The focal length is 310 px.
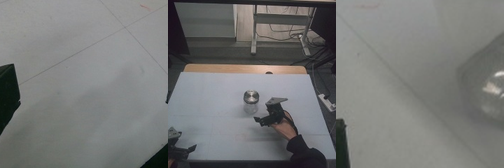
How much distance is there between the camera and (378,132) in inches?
6.63

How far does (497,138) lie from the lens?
0.147 metres

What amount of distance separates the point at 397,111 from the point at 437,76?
0.030 metres

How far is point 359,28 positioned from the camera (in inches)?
8.82

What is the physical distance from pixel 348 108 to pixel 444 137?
60 mm

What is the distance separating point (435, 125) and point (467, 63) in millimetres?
43

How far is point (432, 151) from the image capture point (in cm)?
15.3

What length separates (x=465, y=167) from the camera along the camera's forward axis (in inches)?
5.63

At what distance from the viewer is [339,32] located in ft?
0.743

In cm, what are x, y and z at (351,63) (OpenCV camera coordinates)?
(-4.1, -1.2, 20.5)

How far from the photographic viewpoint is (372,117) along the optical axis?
0.175 m

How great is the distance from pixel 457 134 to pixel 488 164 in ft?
0.076

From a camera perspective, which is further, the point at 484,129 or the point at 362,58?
the point at 362,58

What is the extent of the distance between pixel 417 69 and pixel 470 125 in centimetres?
5.1

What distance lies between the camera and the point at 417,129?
6.41 inches

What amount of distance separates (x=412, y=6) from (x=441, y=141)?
10.8cm

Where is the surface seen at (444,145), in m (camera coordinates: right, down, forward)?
(0.012, 0.031, 0.153)

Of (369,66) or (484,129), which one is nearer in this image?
(484,129)

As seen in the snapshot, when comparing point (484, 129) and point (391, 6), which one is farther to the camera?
point (391, 6)

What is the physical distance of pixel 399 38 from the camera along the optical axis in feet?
0.684

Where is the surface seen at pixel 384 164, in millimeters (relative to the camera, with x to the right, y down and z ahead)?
(-17, 40, 156)
